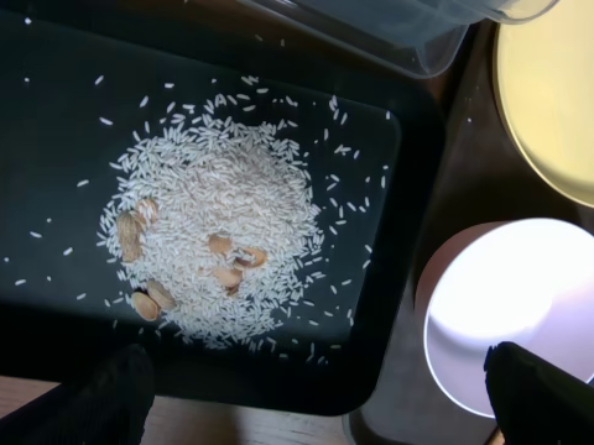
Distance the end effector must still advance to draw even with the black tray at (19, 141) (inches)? Something like 5.6 inches.
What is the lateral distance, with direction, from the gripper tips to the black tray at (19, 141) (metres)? 0.161 metres to the left, roughly.
